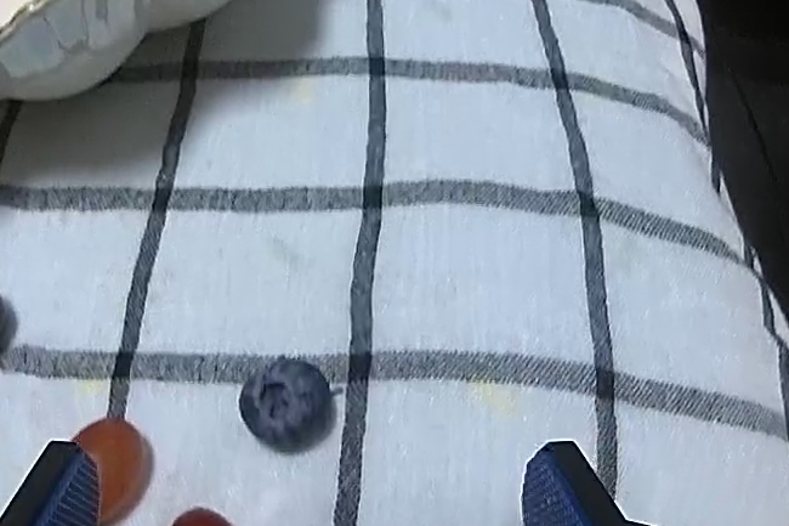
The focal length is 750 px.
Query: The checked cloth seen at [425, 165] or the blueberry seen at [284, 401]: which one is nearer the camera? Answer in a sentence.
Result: Depth-wise, of the checked cloth seen at [425, 165] and the blueberry seen at [284, 401], the nearer is the blueberry.
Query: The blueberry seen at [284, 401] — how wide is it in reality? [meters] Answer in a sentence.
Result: For the blueberry seen at [284, 401], the width is 0.02 meters.
